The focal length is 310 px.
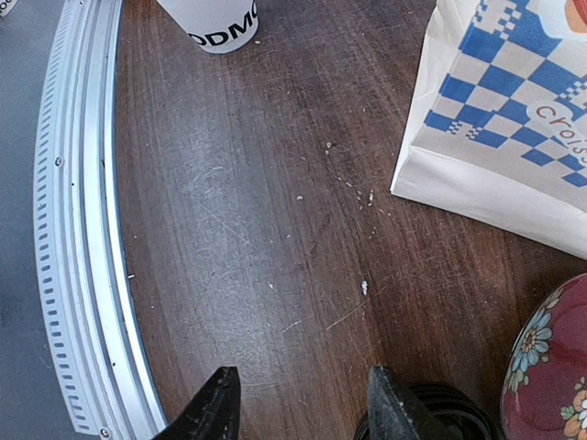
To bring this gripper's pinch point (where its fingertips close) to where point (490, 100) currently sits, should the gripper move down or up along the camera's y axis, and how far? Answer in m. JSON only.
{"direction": "up", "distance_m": 0.092}

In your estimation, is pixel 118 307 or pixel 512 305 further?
pixel 118 307

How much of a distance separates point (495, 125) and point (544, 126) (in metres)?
0.02

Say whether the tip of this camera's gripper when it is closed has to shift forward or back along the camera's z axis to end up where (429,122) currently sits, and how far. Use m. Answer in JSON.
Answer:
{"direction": "forward", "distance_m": 0.018}

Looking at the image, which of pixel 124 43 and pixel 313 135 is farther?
pixel 124 43

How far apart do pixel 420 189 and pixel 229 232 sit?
134 mm

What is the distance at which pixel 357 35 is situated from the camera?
234 mm

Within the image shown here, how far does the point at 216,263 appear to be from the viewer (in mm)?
219

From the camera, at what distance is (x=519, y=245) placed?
18.9 cm

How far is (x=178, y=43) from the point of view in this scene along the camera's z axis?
260 millimetres

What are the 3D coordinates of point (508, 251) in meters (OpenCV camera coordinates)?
(0.153, 0.025, 0.190)

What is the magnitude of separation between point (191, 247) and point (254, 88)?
0.14 metres

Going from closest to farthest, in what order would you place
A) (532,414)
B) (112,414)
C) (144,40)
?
(532,414) < (112,414) < (144,40)

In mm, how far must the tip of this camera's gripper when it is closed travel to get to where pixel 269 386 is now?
129

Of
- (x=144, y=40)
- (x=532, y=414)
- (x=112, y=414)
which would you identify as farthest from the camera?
(x=144, y=40)

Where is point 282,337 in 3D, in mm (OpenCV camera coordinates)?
(-10, 83, 205)

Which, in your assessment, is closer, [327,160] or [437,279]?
[437,279]

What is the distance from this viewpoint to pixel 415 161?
14.8 cm

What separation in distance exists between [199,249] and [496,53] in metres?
0.21

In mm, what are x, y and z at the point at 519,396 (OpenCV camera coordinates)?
(164, 133, 163)

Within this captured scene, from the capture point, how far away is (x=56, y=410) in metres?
0.22

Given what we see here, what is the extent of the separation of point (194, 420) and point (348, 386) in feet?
0.52

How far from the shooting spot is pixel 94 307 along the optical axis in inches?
8.97

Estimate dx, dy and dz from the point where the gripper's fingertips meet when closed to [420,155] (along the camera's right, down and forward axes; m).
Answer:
(0.057, -0.085, 0.048)

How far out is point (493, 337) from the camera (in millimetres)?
183

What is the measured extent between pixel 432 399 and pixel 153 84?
1.106ft

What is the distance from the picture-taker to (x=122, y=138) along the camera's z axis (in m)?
0.25
